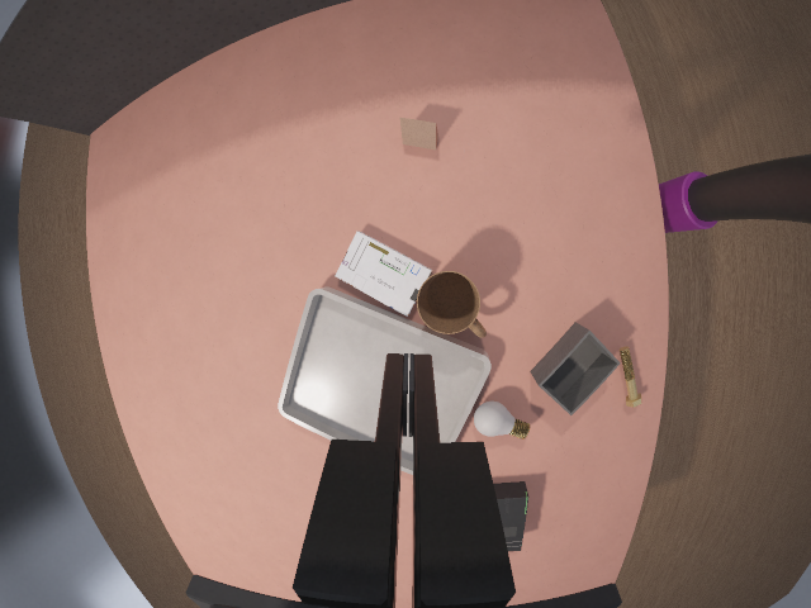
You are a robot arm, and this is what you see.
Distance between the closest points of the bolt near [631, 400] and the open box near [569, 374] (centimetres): 2.1 centimetres
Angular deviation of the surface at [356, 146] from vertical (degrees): 90°
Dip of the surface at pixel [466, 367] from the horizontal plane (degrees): 0°
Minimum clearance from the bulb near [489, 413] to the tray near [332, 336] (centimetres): 0.8 centimetres
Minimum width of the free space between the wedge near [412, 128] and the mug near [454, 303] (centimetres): 17.1 centimetres
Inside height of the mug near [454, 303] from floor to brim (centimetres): 7.8 centimetres
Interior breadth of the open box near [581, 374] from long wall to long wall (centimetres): 6.2 centimetres
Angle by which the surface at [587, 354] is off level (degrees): 0°
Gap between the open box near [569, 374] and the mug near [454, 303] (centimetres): 9.4 centimetres
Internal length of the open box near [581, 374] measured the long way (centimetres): 8.9 centimetres
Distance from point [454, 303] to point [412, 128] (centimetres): 24.1 centimetres
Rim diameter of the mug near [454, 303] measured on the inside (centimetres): 6.9 centimetres
